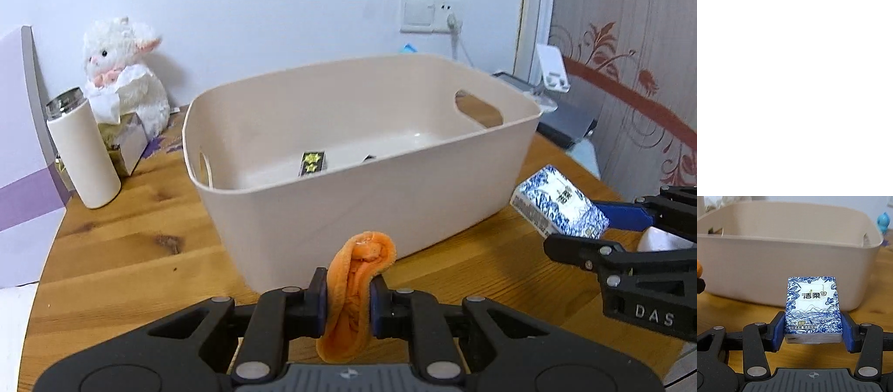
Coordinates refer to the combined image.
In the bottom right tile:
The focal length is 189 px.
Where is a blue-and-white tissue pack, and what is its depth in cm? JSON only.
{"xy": [812, 305], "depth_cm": 14.3}
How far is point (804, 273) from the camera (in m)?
0.235
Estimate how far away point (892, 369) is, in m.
0.203
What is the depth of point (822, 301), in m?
0.145
